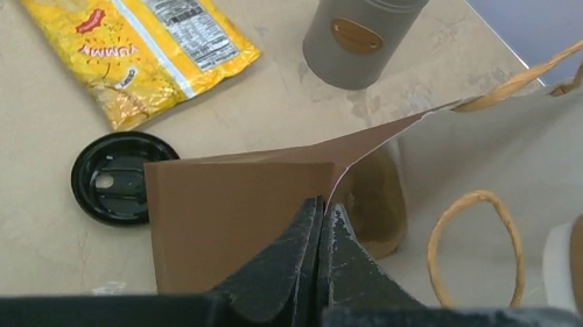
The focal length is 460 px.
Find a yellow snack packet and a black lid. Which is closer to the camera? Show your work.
Yellow snack packet: at (148, 44), depth ~ 45.9 cm
Black lid: at (110, 168), depth ~ 40.4 cm
Comparison: 40.4 < 45.9
Closer: black lid
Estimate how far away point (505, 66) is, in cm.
67.7
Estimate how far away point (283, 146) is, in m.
0.485
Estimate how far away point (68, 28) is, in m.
0.435
